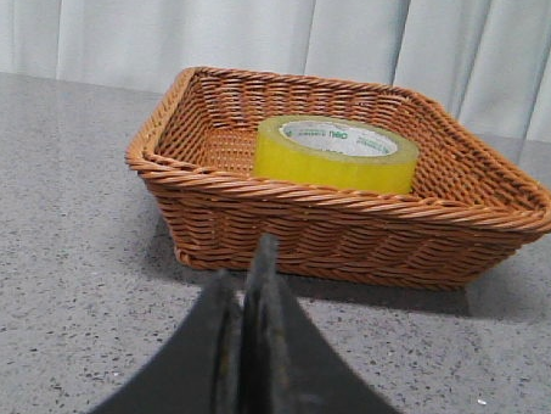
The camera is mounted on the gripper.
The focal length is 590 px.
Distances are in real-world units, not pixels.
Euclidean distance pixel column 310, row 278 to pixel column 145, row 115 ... 37.4 cm
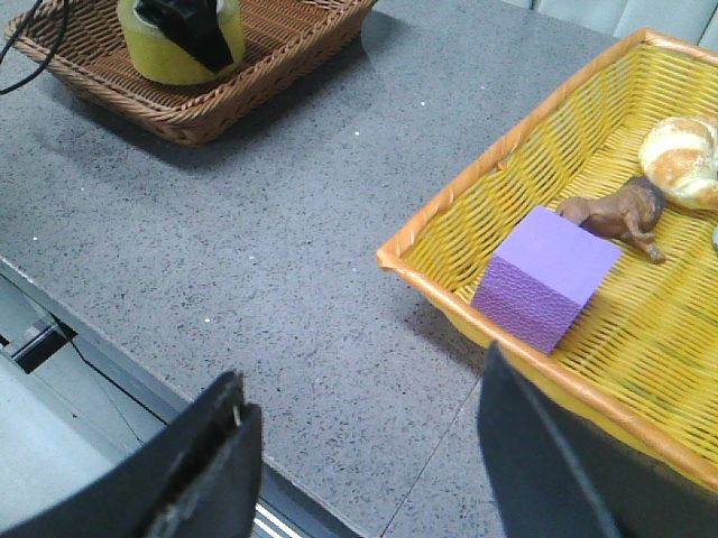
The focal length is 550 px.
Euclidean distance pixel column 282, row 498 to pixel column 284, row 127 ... 33.4 cm
